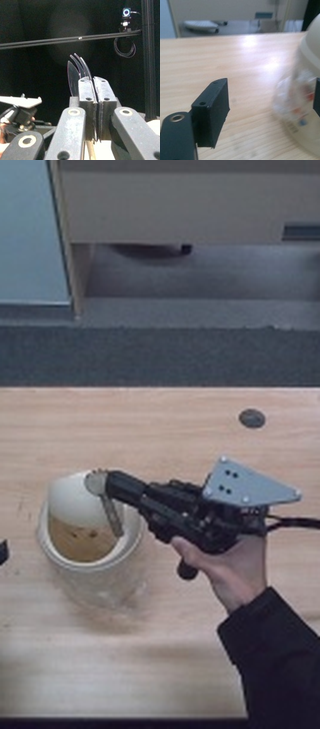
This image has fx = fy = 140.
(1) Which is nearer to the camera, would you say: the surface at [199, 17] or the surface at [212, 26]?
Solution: surface at [199, 17]
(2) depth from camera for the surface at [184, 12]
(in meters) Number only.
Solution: 1.33
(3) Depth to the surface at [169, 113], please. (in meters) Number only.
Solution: 0.24
